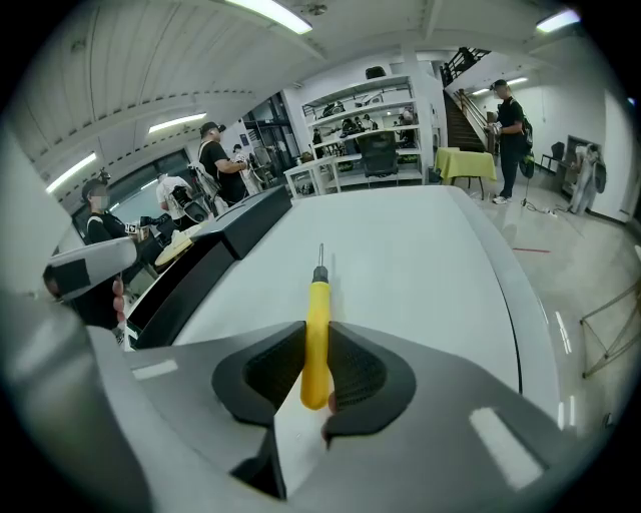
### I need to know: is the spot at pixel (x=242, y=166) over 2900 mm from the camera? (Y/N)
N

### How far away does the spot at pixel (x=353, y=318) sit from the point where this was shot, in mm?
I'd say 133 mm.

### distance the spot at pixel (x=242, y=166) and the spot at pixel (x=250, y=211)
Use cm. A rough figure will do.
I'd say 152 cm.

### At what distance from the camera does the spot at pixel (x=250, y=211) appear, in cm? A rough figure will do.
Estimated at 29 cm.

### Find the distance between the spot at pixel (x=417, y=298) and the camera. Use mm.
I'd estimate 127 mm.

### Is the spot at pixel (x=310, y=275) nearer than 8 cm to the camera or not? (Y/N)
N

